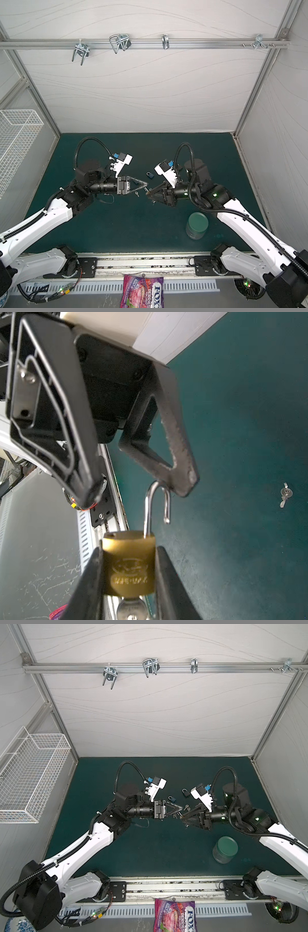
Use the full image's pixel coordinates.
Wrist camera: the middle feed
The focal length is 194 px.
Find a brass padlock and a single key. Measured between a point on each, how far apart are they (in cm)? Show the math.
Brass padlock: pixel (129, 565), depth ≈ 8.1 cm
Single key: pixel (284, 494), depth ≈ 29.7 cm
Offset in the image plane ≈ 23.7 cm
Depth offset = 29.7 − 8.1 = 21.6 cm
Total distance = √(offset in the image plane² + depth offset²) = √(23.7² + 21.6²) = 32.1 cm
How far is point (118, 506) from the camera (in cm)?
46.5
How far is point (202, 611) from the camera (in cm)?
28.0
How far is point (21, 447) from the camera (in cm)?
10.8
